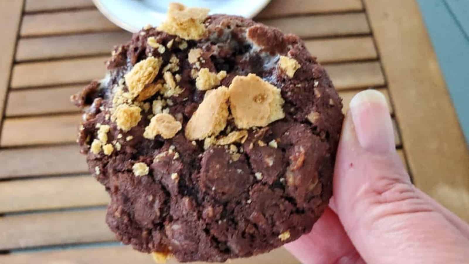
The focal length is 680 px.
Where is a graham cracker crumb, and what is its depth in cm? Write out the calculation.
Position in the image: (254, 102)
Edges: (231, 84), (278, 119)
Span in pixels = sqrt((278 - 231)**2 + (119 - 84)**2) = 59 px
True span ~ 1.7 cm
Depth = focal length * true span / span in pixels = 680 * 1.7 / 59 = 19.6 cm
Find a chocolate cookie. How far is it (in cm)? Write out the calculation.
Position in the image: (211, 138)
Edges: (81, 128), (336, 145)
Span in pixels = sqrt((336 - 81)**2 + (145 - 128)**2) = 256 px
True span ~ 7.5 cm
Depth = focal length * true span / span in pixels = 680 * 7.5 / 256 = 19.9 cm
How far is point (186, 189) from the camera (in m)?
0.196
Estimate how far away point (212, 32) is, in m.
0.212
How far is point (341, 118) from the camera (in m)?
0.208
